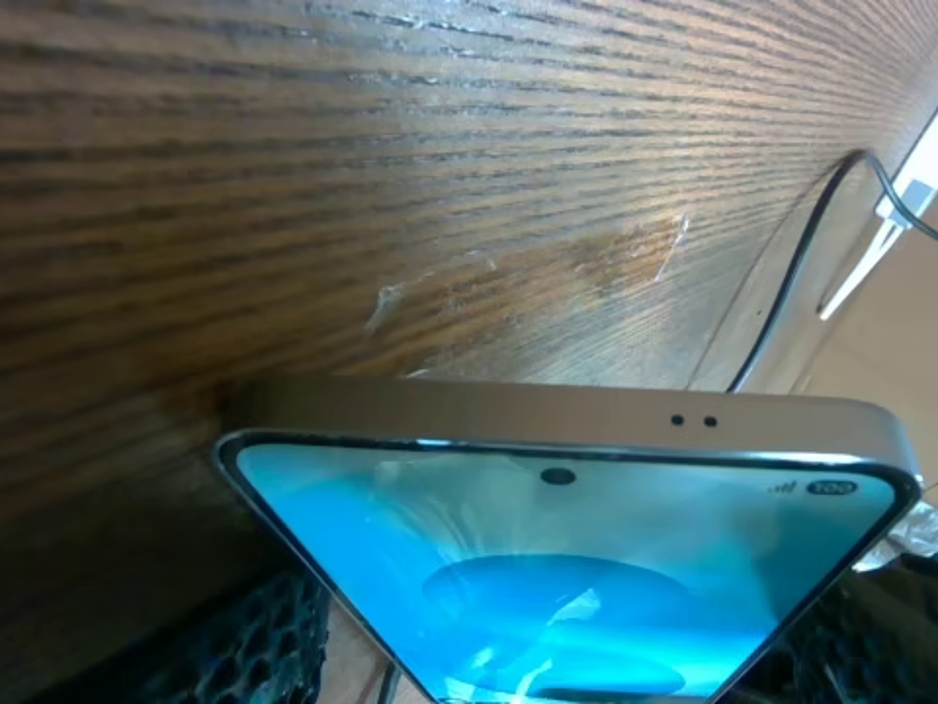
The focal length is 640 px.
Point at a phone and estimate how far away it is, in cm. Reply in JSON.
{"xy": [573, 540], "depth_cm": 7.9}
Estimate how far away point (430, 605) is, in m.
0.099
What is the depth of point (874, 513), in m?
0.069
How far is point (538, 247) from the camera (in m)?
0.101
